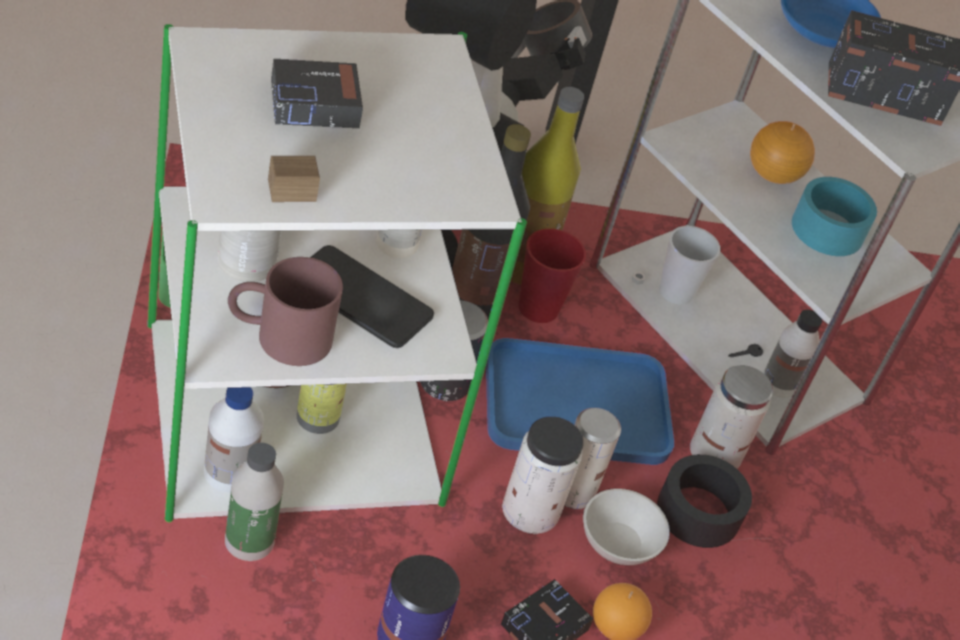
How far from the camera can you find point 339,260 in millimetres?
1771

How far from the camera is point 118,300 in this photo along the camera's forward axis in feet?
9.880

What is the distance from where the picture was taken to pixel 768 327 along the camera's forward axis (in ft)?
7.128

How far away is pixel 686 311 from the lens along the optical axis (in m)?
2.164

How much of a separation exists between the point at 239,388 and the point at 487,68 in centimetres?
48.4

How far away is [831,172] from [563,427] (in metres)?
2.093

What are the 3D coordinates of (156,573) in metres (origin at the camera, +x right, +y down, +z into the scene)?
(-0.354, 0.277, 1.732)

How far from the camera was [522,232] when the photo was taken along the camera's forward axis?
154.9 cm

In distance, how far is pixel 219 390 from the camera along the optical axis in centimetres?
191.4

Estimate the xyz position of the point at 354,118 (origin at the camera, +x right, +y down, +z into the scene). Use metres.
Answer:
(-0.126, -0.202, 1.583)

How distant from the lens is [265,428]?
1.887 m

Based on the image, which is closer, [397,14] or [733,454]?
[733,454]

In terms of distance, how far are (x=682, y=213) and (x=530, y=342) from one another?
4.975 feet

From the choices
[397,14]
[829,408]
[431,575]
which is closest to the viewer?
[431,575]

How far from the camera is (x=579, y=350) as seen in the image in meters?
2.065

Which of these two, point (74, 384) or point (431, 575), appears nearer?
point (431, 575)

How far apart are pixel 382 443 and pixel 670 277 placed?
19.22 inches
